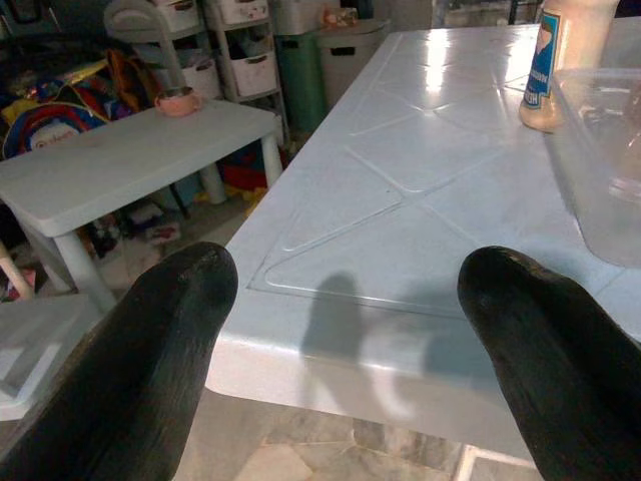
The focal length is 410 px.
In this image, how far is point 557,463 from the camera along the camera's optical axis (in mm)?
68

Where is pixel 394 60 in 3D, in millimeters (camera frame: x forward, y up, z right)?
(588, 259, 99)

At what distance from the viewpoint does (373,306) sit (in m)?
0.184

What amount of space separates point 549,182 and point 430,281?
0.127 m

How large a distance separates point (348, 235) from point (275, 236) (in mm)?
42

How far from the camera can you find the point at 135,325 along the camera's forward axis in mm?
66

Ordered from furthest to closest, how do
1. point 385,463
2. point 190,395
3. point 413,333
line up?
point 385,463 → point 413,333 → point 190,395

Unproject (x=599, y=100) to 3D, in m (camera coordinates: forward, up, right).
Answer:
(0.283, 0.097, 0.191)

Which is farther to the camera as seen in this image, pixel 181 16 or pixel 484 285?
pixel 181 16

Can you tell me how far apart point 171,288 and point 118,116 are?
1.436 metres

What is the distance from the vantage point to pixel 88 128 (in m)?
1.238

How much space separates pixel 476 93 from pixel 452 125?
10.1 centimetres

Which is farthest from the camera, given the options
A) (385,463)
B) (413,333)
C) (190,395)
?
(385,463)

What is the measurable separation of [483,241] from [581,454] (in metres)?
0.162

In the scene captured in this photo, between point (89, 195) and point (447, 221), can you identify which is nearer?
point (447, 221)

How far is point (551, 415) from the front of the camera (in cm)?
6.9

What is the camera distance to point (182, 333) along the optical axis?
0.072m

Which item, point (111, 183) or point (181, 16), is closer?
point (111, 183)

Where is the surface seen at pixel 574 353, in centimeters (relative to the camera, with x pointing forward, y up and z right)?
(6.4, -1.8, 4.0)

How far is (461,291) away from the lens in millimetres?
105

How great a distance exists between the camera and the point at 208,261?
90 millimetres

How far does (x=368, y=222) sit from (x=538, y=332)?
17.0 cm

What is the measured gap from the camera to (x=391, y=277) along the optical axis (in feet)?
0.653
